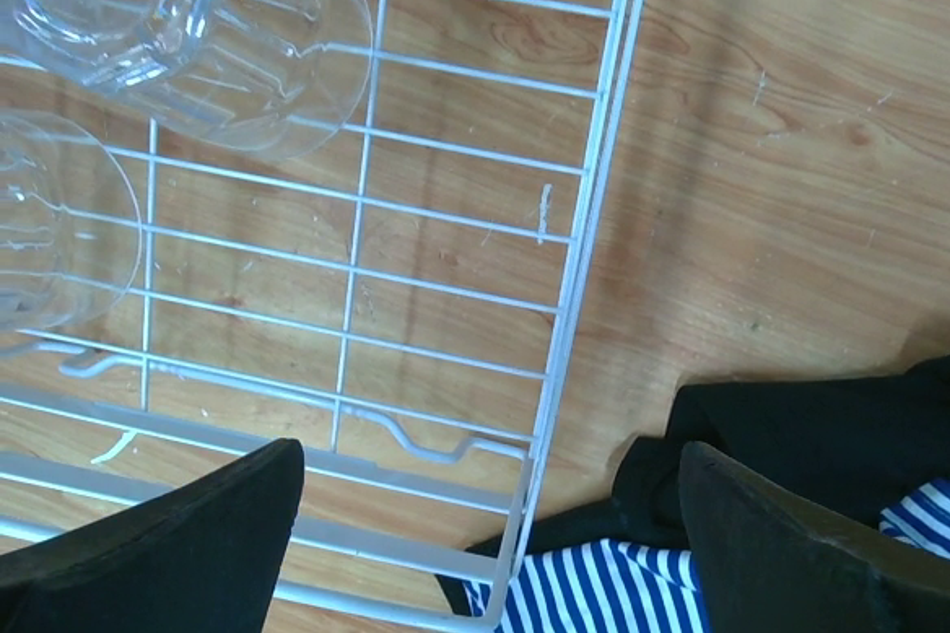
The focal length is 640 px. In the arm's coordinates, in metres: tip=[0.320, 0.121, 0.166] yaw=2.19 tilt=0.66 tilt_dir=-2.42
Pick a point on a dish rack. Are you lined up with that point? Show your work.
Dish rack: pixel (88, 355)
Where the gripper would land, going straight down: (525, 350)
Error right in the picture ≈ -0.218 m
Error up in the picture ≈ -0.007 m
Picture right, in the arm's axes = (cos(yaw), sin(yaw)) = (cos(2.19), sin(2.19)) = (-0.580, 0.814)
Picture up, in the arm's axes = (-sin(yaw), cos(yaw)) = (-0.814, -0.580)
Move = error right · picture right + error up · picture up = -0.218 · (-0.580, 0.814) + (-0.007) · (-0.814, -0.580) = (0.132, -0.173) m
Target = tip + move = (0.320, 0.121) + (0.132, -0.173) = (0.452, -0.052) m
Length of the move = √(0.132² + (-0.173)²) = 0.218 m
Lined up (within 0.02 m)? 0.218 ≥ 0.02, so no
